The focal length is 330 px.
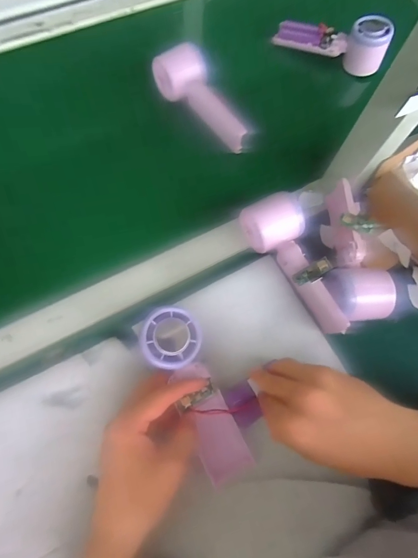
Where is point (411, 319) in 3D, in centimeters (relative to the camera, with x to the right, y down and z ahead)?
(22.6, 4.5, 36.2)

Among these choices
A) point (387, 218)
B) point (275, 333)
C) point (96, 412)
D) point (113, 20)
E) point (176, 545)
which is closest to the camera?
point (176, 545)

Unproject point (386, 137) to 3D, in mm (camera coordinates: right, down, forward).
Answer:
(173, -138, 318)

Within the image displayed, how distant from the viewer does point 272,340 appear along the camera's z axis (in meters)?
0.35

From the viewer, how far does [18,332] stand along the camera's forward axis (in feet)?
1.13

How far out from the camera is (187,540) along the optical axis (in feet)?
0.90

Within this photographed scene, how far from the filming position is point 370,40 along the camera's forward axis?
445 millimetres

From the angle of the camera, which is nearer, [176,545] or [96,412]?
[176,545]

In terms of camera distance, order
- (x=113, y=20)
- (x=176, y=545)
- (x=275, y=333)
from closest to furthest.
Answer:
(x=176, y=545), (x=275, y=333), (x=113, y=20)

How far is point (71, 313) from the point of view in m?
0.35

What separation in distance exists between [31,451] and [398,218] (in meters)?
0.46

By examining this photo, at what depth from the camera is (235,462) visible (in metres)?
0.30

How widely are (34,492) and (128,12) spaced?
66.3 centimetres

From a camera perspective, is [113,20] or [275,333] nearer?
[275,333]

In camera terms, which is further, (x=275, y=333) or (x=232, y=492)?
(x=275, y=333)

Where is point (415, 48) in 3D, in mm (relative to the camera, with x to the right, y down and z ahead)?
(161, -180, 255)

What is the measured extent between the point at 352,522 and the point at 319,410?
14.7 cm

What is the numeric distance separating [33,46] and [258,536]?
2.205 ft

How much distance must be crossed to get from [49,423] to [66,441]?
24 millimetres

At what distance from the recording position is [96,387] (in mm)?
323

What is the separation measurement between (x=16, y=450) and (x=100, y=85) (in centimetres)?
55.4

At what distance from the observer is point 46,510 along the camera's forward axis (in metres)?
0.29

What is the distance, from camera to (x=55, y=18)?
49.4 cm
